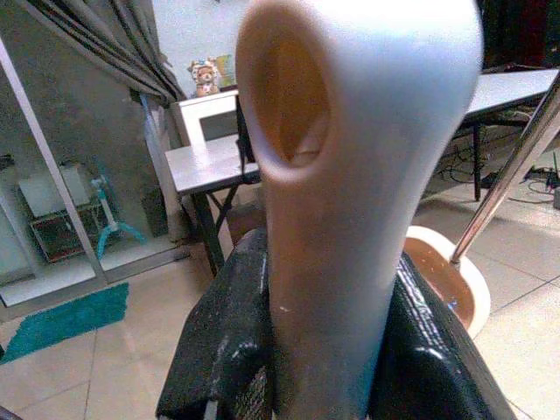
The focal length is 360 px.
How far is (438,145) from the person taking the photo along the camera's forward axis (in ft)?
0.190

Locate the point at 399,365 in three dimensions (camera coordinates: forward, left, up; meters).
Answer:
(0.056, -0.018, -0.024)

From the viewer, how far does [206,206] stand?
2.948 ft

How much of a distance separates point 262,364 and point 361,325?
0.055 feet

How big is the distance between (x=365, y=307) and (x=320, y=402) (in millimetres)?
22

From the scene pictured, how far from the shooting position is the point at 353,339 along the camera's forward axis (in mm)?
59

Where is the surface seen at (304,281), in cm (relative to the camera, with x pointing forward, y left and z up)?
(5.6, -0.3, -1.1)

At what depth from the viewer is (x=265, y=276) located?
6.6 centimetres

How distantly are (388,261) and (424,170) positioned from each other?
16mm

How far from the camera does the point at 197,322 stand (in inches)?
2.43

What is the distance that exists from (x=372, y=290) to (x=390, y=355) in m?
0.011

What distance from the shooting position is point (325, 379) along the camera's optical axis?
2.45 inches

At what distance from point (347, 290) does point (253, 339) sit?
0.016 metres

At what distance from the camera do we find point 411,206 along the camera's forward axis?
5.7 cm

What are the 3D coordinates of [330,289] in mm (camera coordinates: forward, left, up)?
(55, -7, -12)

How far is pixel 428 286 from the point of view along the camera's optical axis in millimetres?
64

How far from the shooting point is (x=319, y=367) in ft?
0.202
